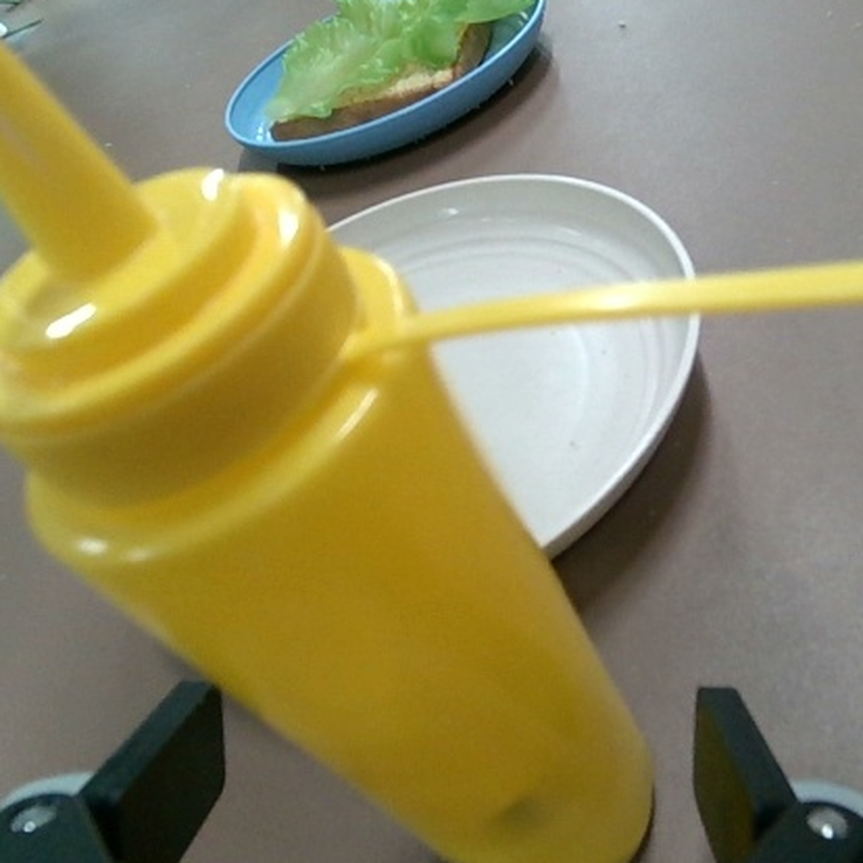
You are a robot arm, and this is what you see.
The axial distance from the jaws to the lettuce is 0.307 metres.
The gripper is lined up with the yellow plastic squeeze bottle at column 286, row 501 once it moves 0.010 metres left and 0.062 metres up.
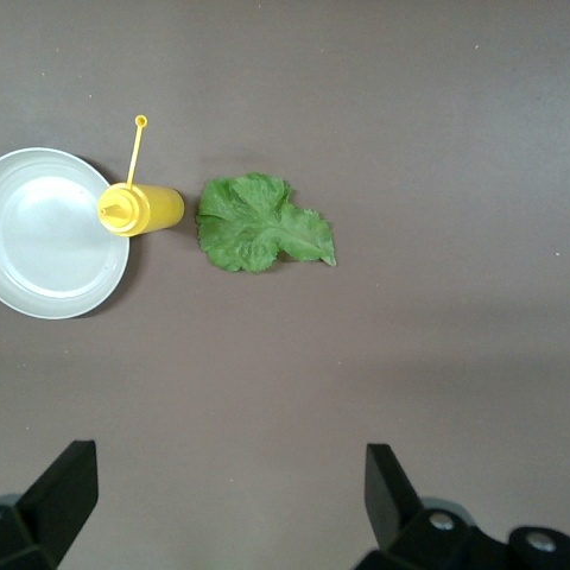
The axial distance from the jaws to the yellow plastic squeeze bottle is 0.238 metres.
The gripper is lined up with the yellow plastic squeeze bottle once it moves 0.099 metres left and 0.097 metres up.
